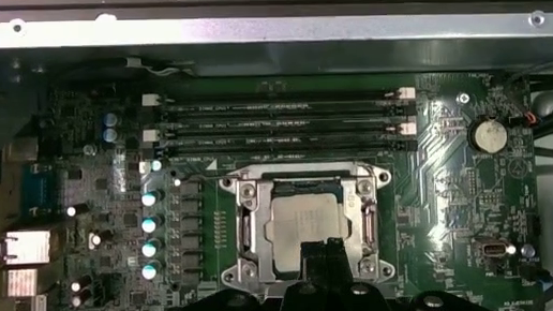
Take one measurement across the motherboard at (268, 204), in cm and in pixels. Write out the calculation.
Actual size ≈ 29.7 cm
Edge pixels: (40, 214), (536, 193)
Size in the image = √((536 - 40)² + (214 - 193)²) = 496 px
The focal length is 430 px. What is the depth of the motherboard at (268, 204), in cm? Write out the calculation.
Distance from the camera = focal length · actual size / size in the image = 430 · 29.7 / 496 = 25.7 cm
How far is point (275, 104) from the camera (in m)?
0.257
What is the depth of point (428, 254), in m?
0.255
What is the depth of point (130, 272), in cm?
24.8
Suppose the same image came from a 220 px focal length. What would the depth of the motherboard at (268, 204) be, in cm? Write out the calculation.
Distance from the camera = focal length · actual size / size in the image = 220 · 29.7 / 496 = 13.2 cm
